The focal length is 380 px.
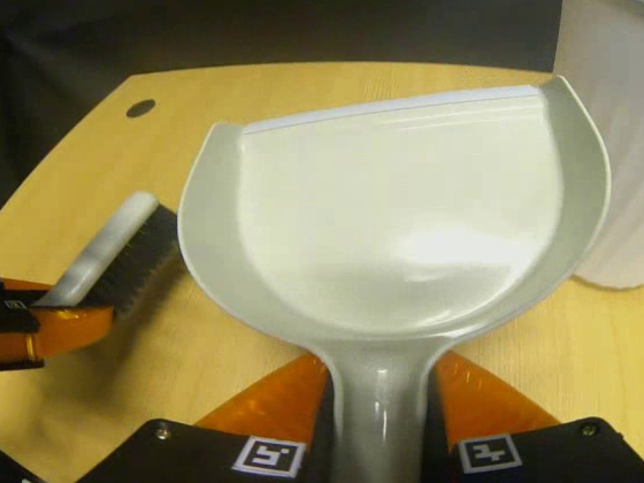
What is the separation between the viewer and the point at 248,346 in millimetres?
241

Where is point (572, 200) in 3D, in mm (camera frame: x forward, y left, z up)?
(131, -103, 18)

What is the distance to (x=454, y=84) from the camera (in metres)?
0.374

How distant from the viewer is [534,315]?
0.724 feet

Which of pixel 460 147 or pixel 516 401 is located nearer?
pixel 516 401

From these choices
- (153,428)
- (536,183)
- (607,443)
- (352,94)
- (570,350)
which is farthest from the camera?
(352,94)

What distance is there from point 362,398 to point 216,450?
0.052 metres

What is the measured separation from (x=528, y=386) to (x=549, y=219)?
0.131m

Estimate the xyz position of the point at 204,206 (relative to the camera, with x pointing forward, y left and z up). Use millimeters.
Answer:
(167, 54, 17)

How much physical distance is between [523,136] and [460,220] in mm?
55

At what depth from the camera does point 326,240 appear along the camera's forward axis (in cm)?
16.7

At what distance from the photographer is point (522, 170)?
0.478 feet

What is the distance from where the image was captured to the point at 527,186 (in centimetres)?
14.4

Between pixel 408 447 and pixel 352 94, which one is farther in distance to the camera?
pixel 352 94

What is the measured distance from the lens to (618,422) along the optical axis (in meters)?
0.159

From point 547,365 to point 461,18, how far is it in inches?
16.58

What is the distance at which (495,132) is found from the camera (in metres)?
0.152
